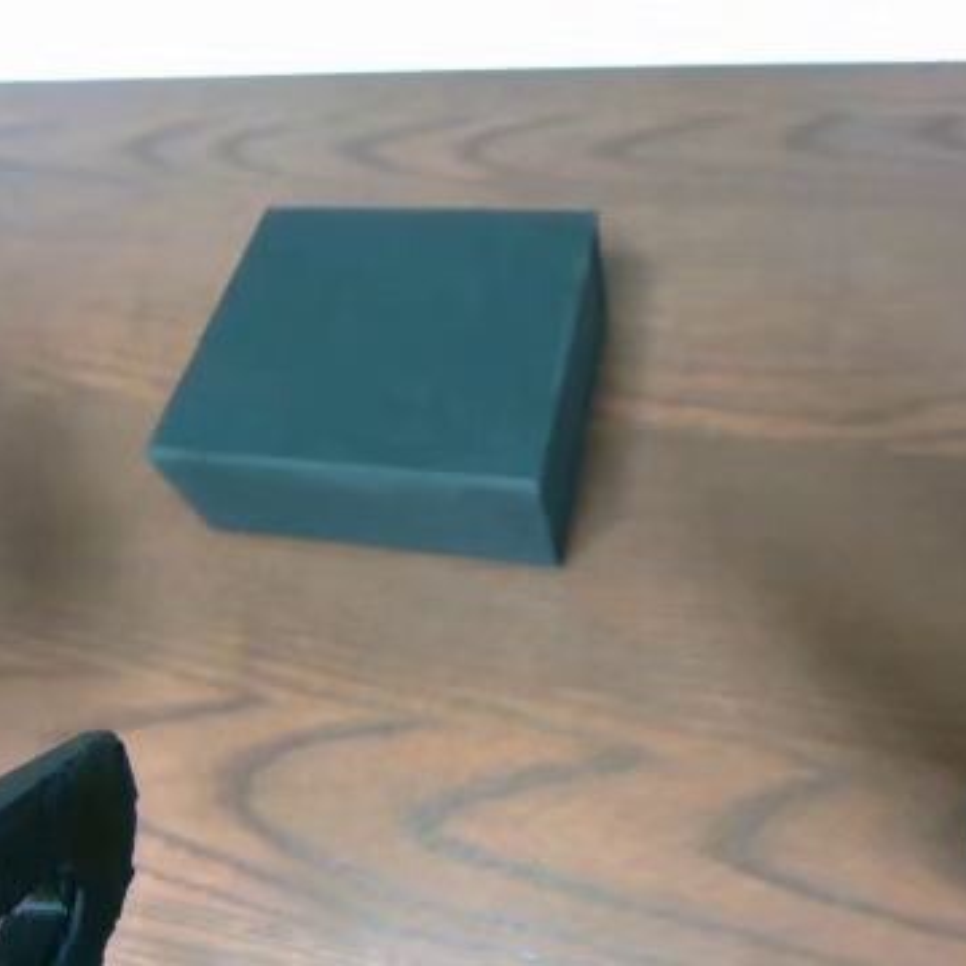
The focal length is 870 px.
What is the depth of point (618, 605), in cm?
44.5
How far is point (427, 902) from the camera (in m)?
0.382
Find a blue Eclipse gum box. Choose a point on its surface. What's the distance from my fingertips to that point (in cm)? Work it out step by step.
Where the fingertips would meet: pixel (539, 798), depth ~ 9.5 cm
Blue Eclipse gum box: pixel (374, 425), depth ~ 41.8 cm
Forward = object depth - fingertip depth = 41.8 - 9.5 = 32.3 cm
Right of the fingertips ~ -8.0 cm
Down from the fingertips ~ -6.1 cm
Total distance = sqrt(forward**2 + right**2 + down**2) = sqrt(32.3**2 + (-8.0)**2 + (-6.1)**2) = 33.8 cm
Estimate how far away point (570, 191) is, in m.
0.617
